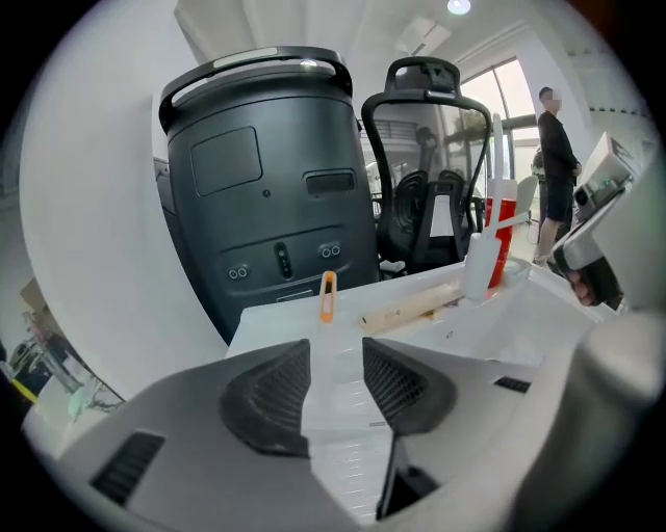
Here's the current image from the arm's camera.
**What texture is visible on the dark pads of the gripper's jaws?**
A ridged, grid-like texture

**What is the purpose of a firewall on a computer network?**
A firewall monitors network traffic and blocks connections that are not permitted by its rules.

**Work out how far the big dark machine @ <271, 177> is from the camera's viewpoint. A rough figure will do. Reply in plain English.**
Somewhere near 0.29 meters.

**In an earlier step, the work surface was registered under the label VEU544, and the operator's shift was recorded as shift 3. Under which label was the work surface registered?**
The work surface was registered under the label VEU544.

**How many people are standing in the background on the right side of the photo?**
One person

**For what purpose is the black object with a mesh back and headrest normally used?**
Sitting at a desk

